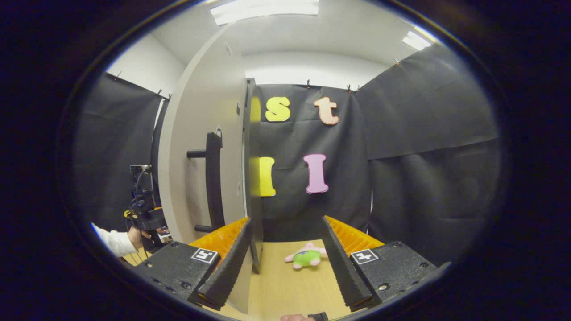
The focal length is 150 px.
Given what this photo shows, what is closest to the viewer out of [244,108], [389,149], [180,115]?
[180,115]

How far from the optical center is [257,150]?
0.633 m

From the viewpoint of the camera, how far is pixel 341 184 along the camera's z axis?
2.755 feet

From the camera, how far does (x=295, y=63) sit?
3.362 feet

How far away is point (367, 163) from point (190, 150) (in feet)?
3.070

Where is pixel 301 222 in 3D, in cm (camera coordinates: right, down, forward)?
(9.5, 42.8, 84.3)

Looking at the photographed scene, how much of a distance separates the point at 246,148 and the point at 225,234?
1.166 feet

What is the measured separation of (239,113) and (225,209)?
298mm

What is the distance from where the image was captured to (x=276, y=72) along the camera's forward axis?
100.4 cm

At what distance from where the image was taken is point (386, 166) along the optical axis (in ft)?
2.214

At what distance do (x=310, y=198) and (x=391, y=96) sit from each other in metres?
0.877

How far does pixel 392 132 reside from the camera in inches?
24.39

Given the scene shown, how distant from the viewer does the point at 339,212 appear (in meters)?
0.823

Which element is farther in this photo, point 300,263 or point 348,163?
point 348,163

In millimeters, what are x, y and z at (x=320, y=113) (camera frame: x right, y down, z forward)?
(240, -402, 917)

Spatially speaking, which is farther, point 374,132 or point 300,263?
point 374,132

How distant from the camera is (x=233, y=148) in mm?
329

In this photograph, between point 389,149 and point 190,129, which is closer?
point 190,129

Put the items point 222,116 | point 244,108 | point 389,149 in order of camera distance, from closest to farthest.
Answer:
point 222,116
point 244,108
point 389,149

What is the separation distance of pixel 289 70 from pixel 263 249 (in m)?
1.521

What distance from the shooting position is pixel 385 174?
68.0 cm

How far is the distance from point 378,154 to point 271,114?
766 millimetres

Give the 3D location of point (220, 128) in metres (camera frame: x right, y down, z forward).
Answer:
(-0.118, -0.072, 0.227)
